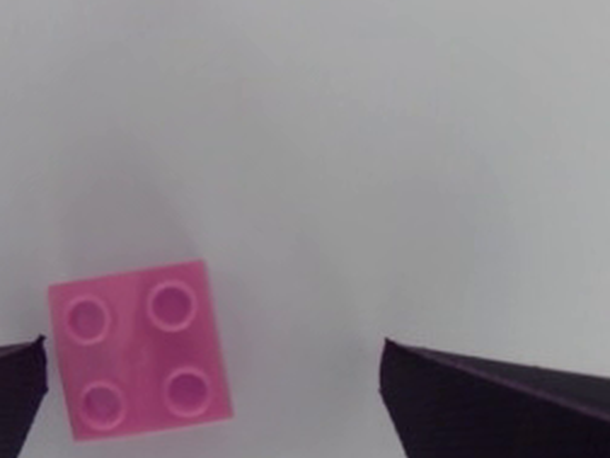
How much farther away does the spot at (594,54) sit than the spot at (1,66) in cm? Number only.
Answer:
3.6
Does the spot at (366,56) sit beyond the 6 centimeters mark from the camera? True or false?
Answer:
true
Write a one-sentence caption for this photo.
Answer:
A pink toy brick lies on a plain pale surface near dark gripper fingers.
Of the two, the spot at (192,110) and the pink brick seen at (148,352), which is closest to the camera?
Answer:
pink brick seen at (148,352)
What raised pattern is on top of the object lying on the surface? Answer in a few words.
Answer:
four round hollow studs
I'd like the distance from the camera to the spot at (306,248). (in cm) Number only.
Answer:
12.7
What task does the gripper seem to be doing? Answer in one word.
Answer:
Grasping
